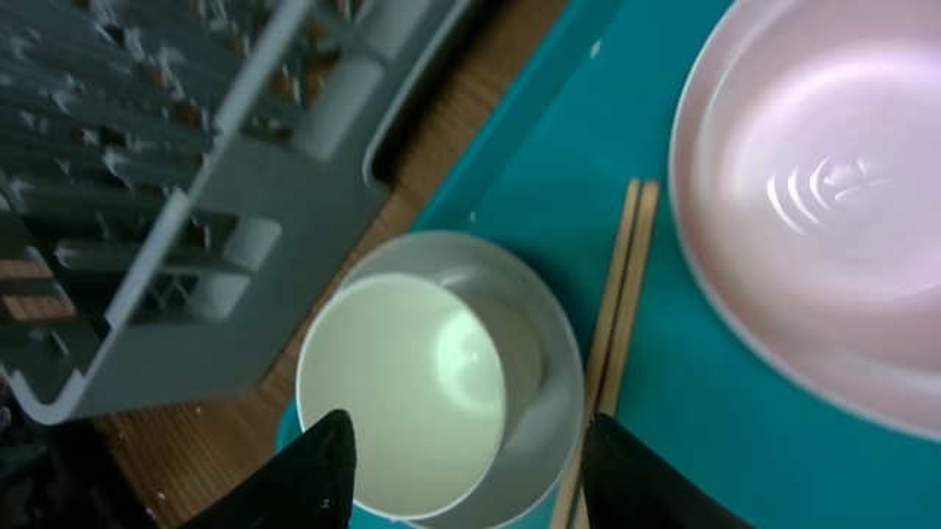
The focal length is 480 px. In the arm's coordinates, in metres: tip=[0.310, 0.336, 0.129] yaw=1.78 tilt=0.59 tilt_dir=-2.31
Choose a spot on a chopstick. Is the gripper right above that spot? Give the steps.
Chopstick: pixel (632, 243)
Where the gripper would land: (557, 364)
Gap right in the picture ~ 0.026 m
Gap up in the picture ~ 0.049 m
Picture right, in the arm's axes = (cos(yaw), sin(yaw)) = (cos(1.78), sin(1.78)) = (-0.208, 0.978)
Picture up, in the arm's axes = (-sin(yaw), cos(yaw)) = (-0.978, -0.208)
Move = gap right * picture right + gap up * picture up = 0.026 * (-0.208, 0.978) + 0.049 * (-0.978, -0.208) = (-0.053, 0.015) m
New position = tip + move = (0.310, 0.336) + (-0.053, 0.015) = (0.257, 0.351) m
Distance to move = sqrt((-0.053)**2 + 0.015**2) = 0.055 m
Lined up (within 0.02 m)? 0.055 >= 0.02, so no
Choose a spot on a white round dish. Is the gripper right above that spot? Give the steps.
White round dish: pixel (804, 153)
Where the gripper would land: (557, 364)
Gap right in the picture ~ 0.090 m
Gap up in the picture ~ 0.082 m
Picture right, in the arm's axes = (cos(yaw), sin(yaw)) = (cos(1.78), sin(1.78)) = (-0.208, 0.978)
Picture up, in the arm's axes = (-sin(yaw), cos(yaw)) = (-0.978, -0.208)
Move = gap right * picture right + gap up * picture up = 0.090 * (-0.208, 0.978) + 0.082 * (-0.978, -0.208) = (-0.099, 0.071) m
New position = tip + move = (0.310, 0.336) + (-0.099, 0.071) = (0.211, 0.407) m
Distance to move = sqrt((-0.099)**2 + 0.071**2) = 0.122 m
Lined up (within 0.02 m)? 0.122 >= 0.02, so no
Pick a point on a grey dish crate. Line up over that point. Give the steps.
Grey dish crate: pixel (203, 190)
Where the gripper would land: (557, 364)
Gap right in the picture ~ -0.122 m
Gap up in the picture ~ 0.065 m
Picture right, in the arm's axes = (cos(yaw), sin(yaw)) = (cos(1.78), sin(1.78)) = (-0.208, 0.978)
Picture up, in the arm's axes = (-sin(yaw), cos(yaw)) = (-0.978, -0.208)
Move = gap right * picture right + gap up * picture up = -0.122 * (-0.208, 0.978) + 0.065 * (-0.978, -0.208) = (-0.038, -0.133) m
New position = tip + move = (0.310, 0.336) + (-0.038, -0.133) = (0.272, 0.203) m
Distance to move = sqrt((-0.038)**2 + (-0.133)**2) = 0.138 m
Lined up already (within 0.02 m)? 0.138 >= 0.02, so no
